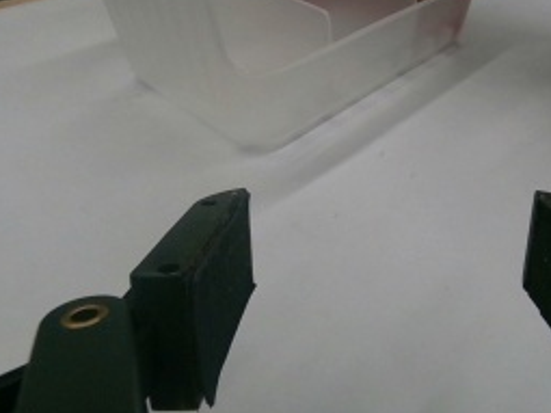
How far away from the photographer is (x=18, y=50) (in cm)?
34.0

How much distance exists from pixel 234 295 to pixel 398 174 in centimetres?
16.5

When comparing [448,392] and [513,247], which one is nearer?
[448,392]

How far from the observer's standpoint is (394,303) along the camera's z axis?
18.2 centimetres

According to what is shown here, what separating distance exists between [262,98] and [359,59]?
0.234 ft

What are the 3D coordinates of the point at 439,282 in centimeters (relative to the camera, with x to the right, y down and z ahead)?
(6.8, 3.1, 18.7)

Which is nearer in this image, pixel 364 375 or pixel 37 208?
pixel 364 375

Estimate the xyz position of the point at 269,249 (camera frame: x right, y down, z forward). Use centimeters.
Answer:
(-0.2, 1.9, 20.5)

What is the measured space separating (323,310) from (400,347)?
3.2 centimetres

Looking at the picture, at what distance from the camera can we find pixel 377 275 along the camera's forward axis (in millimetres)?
192

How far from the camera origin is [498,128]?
10.32 inches

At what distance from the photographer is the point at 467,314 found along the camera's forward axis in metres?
0.176

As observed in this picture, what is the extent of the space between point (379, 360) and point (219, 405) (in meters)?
0.057

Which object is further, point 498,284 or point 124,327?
point 498,284

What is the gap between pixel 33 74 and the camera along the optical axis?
0.318 meters

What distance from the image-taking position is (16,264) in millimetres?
206

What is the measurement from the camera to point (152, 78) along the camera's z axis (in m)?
0.284

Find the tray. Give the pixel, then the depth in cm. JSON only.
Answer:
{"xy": [318, 76], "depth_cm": 23.9}
